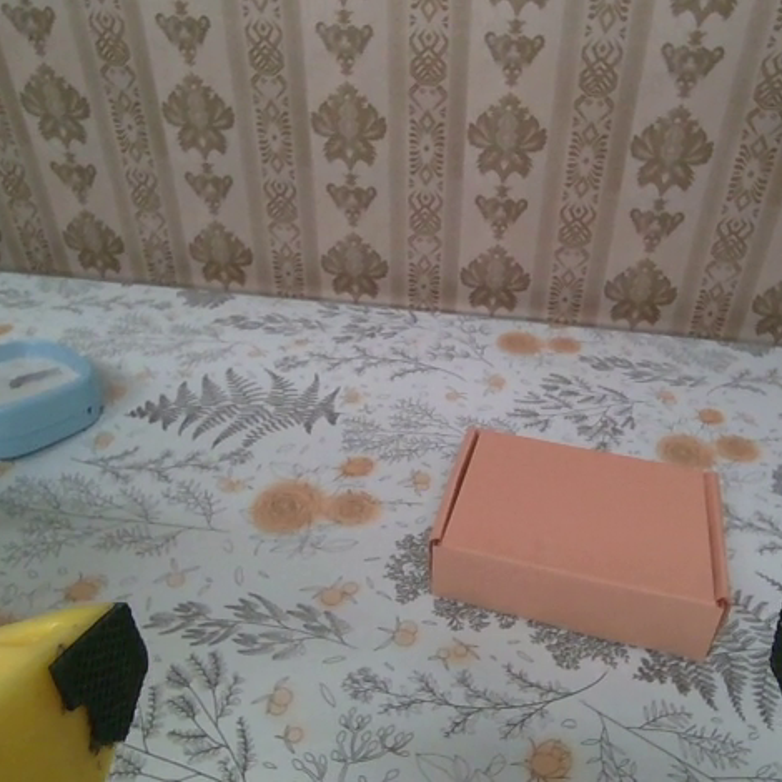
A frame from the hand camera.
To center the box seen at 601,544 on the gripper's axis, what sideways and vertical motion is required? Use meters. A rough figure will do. It's 0.08 meters right and 0.15 meters down in the gripper's frame.
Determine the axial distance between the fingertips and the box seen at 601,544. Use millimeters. Roughly 205 millimeters ahead of the tips.
